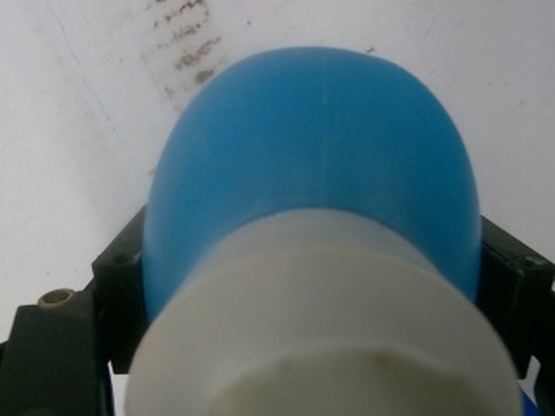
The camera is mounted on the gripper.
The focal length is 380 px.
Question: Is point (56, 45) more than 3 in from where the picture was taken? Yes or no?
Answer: yes

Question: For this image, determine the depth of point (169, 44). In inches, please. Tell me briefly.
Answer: Maybe 7.8 in.

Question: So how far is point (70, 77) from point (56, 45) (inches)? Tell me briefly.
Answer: They're about 0.7 in apart.

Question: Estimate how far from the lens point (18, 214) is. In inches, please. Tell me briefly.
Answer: It's roughly 9.0 in from the lens.

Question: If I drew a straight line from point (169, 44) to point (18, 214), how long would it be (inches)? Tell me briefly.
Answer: ~5.5 in

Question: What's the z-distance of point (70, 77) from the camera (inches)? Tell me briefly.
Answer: About 8.1 in from the camera.

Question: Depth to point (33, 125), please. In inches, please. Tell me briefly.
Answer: Looks like 8.4 in.

